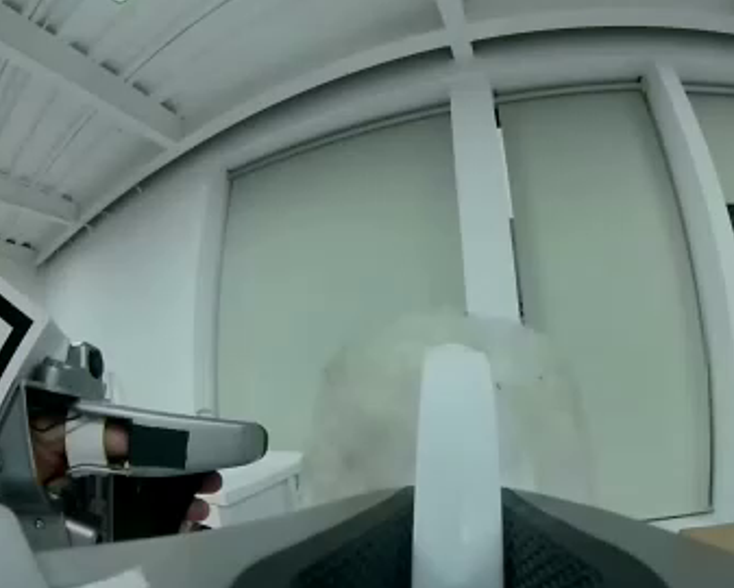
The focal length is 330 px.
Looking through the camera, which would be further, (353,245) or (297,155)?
(297,155)

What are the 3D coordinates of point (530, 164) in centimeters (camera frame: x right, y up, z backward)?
(74.8, 65.0, -141.3)

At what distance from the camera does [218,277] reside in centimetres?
213.6

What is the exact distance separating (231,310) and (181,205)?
894mm

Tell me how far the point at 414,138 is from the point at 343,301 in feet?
3.099

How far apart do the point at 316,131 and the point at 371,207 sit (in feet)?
2.216

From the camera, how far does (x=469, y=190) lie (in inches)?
53.70

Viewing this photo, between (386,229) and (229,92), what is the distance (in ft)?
4.435

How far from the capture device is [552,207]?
1.320 m

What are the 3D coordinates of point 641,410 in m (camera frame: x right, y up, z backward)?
(1.084, -0.460, -0.960)

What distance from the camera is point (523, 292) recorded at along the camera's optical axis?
1.299 metres

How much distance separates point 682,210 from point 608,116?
61.9 cm

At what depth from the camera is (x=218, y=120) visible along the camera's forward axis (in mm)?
2030

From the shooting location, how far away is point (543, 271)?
4.197ft

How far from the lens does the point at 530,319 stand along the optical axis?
1.263 metres

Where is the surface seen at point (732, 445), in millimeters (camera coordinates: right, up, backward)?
(1313, -541, -639)

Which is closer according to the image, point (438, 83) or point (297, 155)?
point (438, 83)

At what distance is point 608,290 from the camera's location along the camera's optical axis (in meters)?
1.130

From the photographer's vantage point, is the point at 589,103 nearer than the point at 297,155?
Yes

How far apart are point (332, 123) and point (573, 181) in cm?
137.5

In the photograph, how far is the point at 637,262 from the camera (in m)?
1.094
